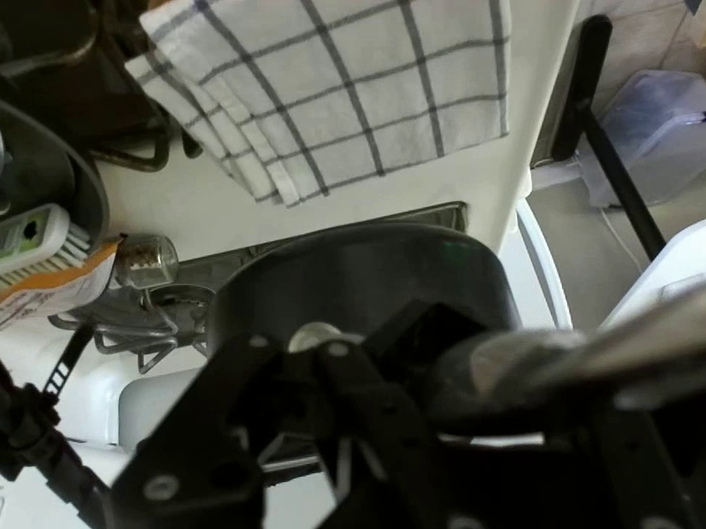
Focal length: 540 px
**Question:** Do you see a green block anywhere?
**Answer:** No

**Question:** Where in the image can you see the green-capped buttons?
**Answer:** Can't see any green-capped buttons

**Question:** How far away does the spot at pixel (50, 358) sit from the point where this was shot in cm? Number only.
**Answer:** 59.4

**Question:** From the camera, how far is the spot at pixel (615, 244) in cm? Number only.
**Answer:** 199.8

